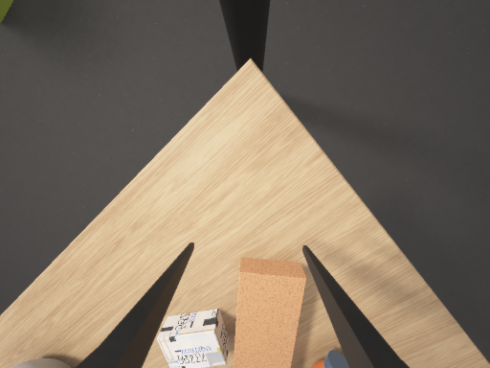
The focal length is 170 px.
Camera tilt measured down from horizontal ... 76 degrees
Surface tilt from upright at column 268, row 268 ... 0 degrees
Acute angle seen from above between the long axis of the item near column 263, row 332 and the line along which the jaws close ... 87 degrees
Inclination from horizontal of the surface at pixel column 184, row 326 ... 90 degrees
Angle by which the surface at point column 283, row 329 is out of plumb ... 90 degrees
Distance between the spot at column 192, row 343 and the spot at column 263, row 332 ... 3.5 inches
